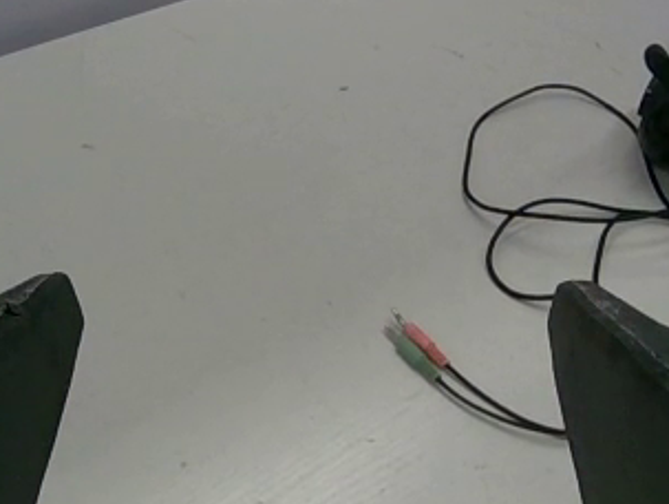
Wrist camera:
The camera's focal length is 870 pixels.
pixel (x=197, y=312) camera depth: 51.8 cm
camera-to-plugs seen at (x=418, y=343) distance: 49.3 cm
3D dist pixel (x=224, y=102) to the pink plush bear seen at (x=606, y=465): not found
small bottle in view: no
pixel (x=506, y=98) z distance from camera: 68.8 cm
